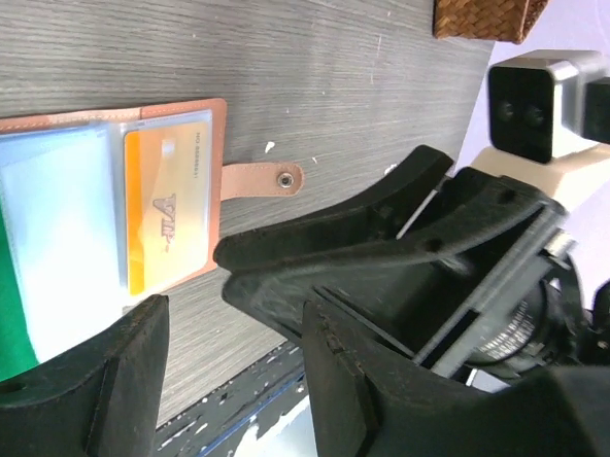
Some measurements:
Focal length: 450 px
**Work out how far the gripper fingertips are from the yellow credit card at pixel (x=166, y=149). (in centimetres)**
10.2 centimeters.

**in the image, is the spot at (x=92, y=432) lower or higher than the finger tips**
Lower.

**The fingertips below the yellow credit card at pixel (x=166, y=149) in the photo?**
Yes.

